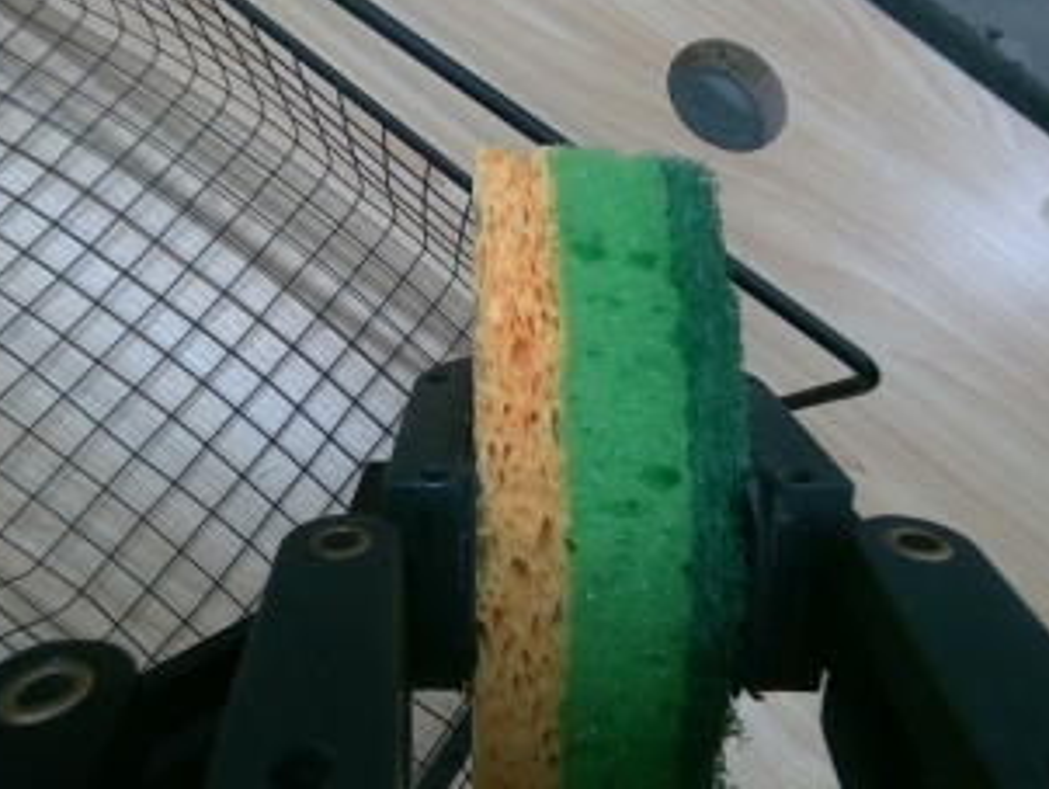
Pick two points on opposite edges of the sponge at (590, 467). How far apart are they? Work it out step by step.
Actual span ≈ 2.7 cm
Opposite edges: (481, 467), (741, 467)
Span in the image = 741 − 481 = 260 px
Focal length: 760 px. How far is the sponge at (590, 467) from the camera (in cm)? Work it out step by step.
Distance from the camera = focal length × actual span ÷ span in the image = 760 × 2.7 ÷ 260 = 7.9 cm
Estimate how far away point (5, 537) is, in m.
0.199
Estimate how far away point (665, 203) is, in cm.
8.4
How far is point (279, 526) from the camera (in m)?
0.216
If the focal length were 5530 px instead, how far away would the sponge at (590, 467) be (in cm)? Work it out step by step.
Distance from the camera = focal length × actual span ÷ span in the image = 5530 × 2.7 ÷ 260 = 57.4 cm
